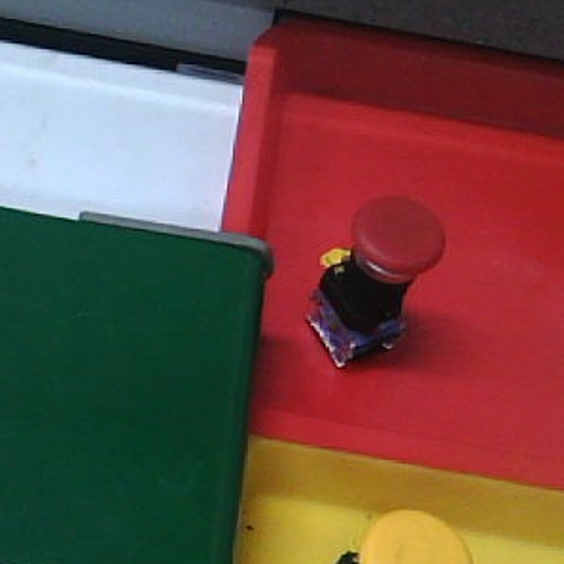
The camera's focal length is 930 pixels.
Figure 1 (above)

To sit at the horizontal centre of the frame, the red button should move left.
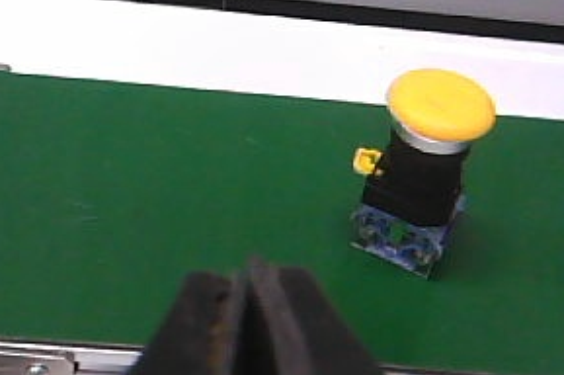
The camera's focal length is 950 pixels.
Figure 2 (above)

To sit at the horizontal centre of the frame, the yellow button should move left.
